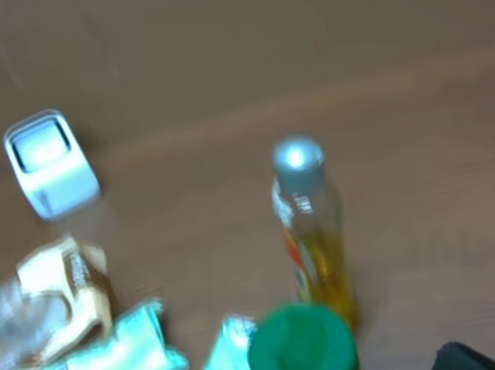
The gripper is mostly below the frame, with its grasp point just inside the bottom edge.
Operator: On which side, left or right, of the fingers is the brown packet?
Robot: Hmm, left.
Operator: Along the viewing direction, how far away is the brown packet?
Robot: 418 mm.
